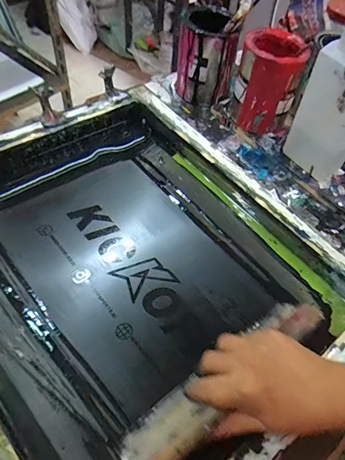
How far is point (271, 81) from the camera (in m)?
0.60
